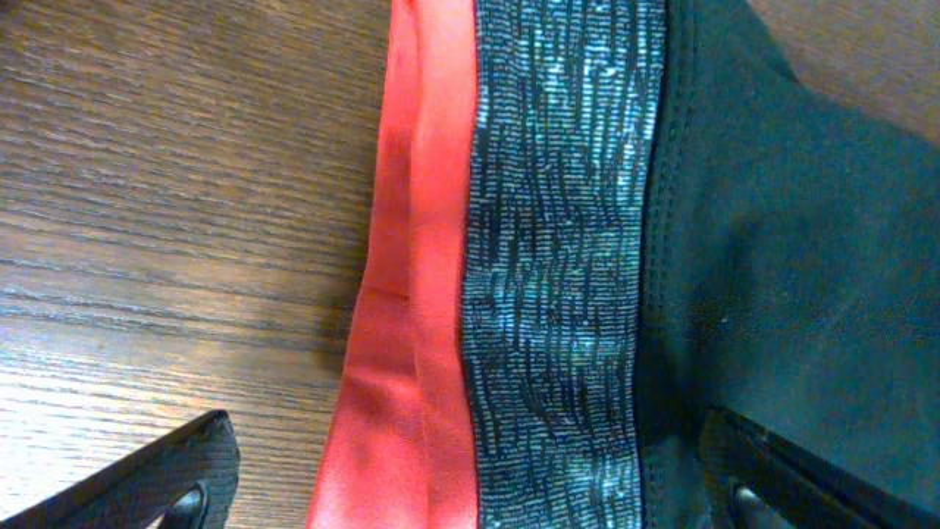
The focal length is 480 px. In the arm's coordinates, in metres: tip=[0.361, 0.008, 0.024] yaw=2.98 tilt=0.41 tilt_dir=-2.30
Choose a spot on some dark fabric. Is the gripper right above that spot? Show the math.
Dark fabric: at (555, 271)
Going straight down, the gripper lands at: (453, 405)
Offset right in the image ≈ 0.027 m
Offset up in the image ≈ 0.030 m
Image right, in the arm's axes = (cos(yaw), sin(yaw)) = (cos(2.98), sin(2.98)) = (-0.987, 0.161)
Image up, in the arm's axes = (-sin(yaw), cos(yaw)) = (-0.161, -0.987)
Move = offset right × image right + offset up × image up = 0.027 × (-0.987, 0.161) + 0.030 × (-0.161, -0.987) = (-0.031, -0.025) m
New position = tip + move = (0.361, 0.008) + (-0.031, -0.025) = (0.330, -0.017) m
Distance to move = √((-0.031)² + (-0.025)²) = 0.040 m
Lined up (within 0.02 m)? 0.040 ≥ 0.02, so no
